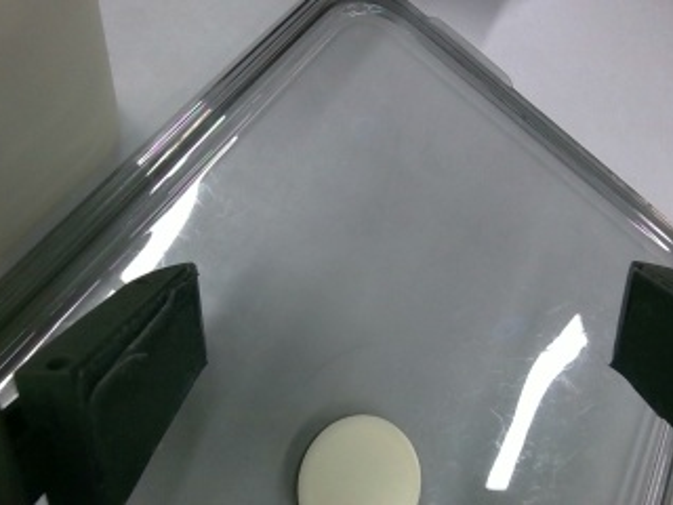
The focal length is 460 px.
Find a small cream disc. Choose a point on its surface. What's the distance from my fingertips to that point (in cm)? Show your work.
Where the fingertips would meet: at (403, 282), depth: about 11.4 cm
Small cream disc: at (358, 470), depth: about 12.5 cm
Ahead = object depth - fingertip depth = 12.5 - 11.4 = 1.1 cm
Right of the fingertips: about -1.1 cm
Down from the fingertips: about 5.2 cm
Distance = sqrt(ahead^2 + right^2 + down^2) = sqrt(1.1^2 + (-1.1)^2 + 5.2^2) = 5.4 cm
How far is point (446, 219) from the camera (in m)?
0.16
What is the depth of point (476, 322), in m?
0.15
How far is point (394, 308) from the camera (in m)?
0.14
